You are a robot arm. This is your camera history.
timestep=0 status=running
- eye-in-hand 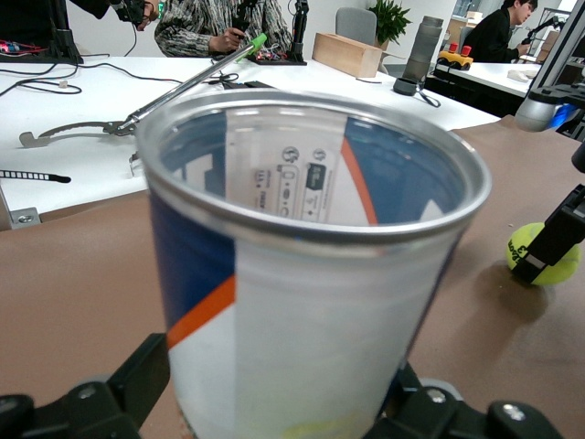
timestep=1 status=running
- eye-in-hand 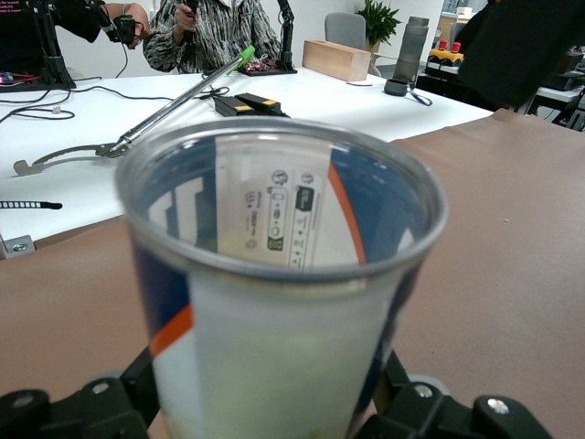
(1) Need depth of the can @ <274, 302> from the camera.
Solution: about 7.8 cm
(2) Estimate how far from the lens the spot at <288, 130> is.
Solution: about 14.2 cm
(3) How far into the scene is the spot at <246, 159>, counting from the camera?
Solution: about 14.2 cm
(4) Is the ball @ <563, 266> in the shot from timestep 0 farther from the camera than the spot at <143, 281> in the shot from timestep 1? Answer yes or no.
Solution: yes
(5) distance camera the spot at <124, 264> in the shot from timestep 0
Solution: about 31.2 cm
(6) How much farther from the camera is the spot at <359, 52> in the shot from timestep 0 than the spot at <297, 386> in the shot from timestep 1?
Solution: 106.4 cm
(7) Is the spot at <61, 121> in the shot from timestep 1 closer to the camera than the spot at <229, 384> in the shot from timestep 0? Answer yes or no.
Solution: no
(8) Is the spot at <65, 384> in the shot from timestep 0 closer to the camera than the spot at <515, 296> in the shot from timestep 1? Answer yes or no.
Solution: yes
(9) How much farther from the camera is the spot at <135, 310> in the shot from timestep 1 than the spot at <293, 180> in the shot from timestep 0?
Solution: 14.9 cm
